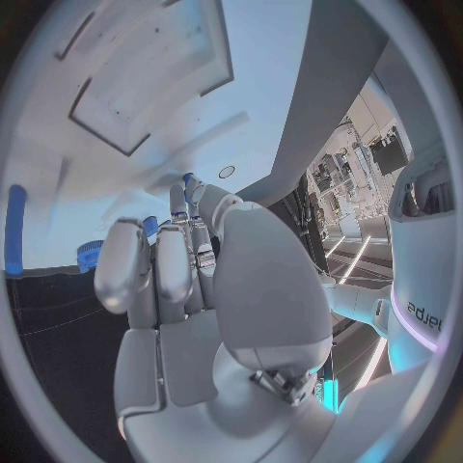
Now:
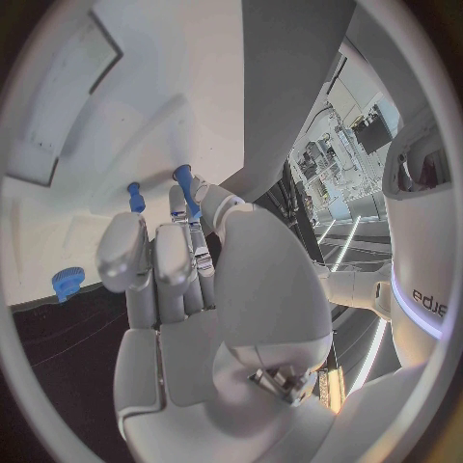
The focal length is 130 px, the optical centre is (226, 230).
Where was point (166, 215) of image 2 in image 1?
hidden
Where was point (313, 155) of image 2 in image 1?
[329, 168]
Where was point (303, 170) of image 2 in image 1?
[317, 181]
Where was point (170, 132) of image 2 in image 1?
[228, 138]
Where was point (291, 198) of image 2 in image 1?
[305, 208]
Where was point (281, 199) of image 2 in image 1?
[295, 207]
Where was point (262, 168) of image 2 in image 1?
[284, 177]
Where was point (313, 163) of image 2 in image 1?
[328, 176]
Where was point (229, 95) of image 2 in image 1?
[275, 118]
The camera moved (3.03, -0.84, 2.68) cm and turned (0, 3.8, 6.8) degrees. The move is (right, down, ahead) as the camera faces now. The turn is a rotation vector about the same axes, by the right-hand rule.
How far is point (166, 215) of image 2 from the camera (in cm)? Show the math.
In image 1: hidden, so can't triangulate
Estimated depth ≈ 19.4 cm
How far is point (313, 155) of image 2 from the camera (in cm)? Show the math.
In image 1: (329, 168)
Lens distortion: too large to triangulate
Estimated depth ≈ 270.1 cm
